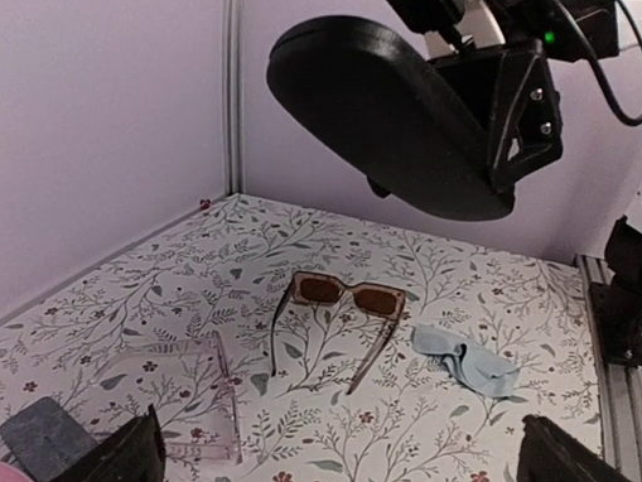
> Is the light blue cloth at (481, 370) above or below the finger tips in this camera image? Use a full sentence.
The light blue cloth at (481, 370) appears above the finger tips in the camera image.
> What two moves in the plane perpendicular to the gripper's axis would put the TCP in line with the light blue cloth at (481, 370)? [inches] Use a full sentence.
The alignment correction needed for the light blue cloth at (481, 370) in the gripper frame is 6.2 in right and 9.7 in down.
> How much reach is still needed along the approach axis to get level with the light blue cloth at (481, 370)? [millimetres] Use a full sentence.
Counting only the direction the gripper points, the light blue cloth at (481, 370) is ahead of the jaw tips by 271 mm.
